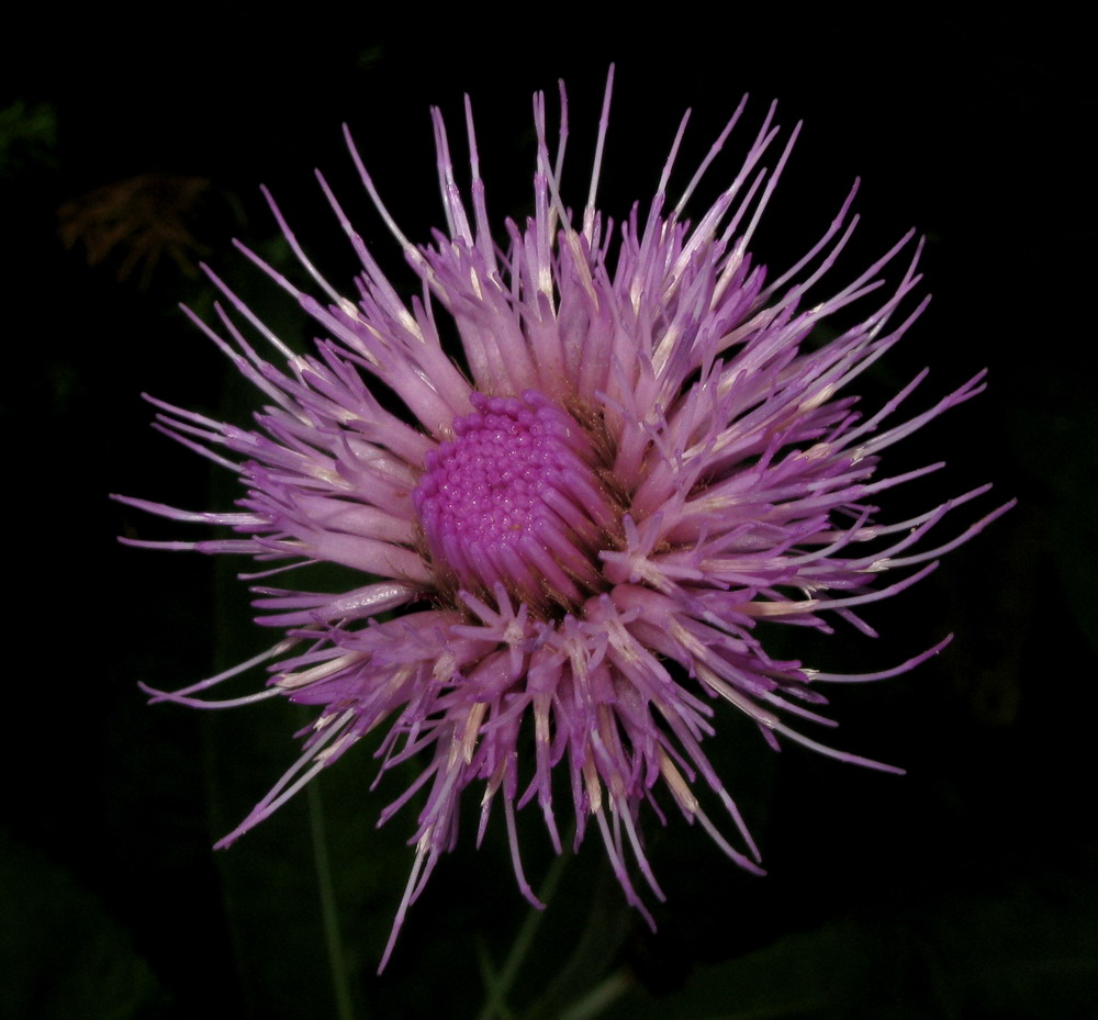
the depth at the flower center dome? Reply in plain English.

Approximately 0.068 meters.

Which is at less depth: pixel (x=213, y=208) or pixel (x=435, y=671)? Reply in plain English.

Going with pixel (x=435, y=671).

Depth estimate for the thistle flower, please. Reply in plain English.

The depth is 0.068 meters.

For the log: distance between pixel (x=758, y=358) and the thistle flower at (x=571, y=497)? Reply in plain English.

About 0.011 meters apart.

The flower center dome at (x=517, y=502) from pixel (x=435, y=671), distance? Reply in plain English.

The distance is about 0.009 meters.

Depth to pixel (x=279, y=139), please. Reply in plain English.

It's 0.088 meters away.

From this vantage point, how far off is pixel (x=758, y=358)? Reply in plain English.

It's 0.068 meters away.

